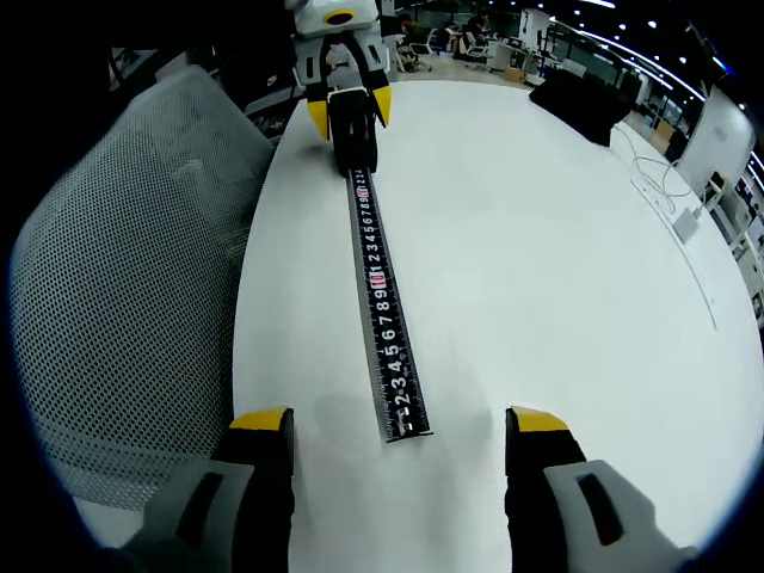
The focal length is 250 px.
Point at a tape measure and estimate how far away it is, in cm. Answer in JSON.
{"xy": [396, 387], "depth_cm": 13.6}
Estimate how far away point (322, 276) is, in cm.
19.0
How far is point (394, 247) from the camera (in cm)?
19.9
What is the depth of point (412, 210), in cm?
21.9
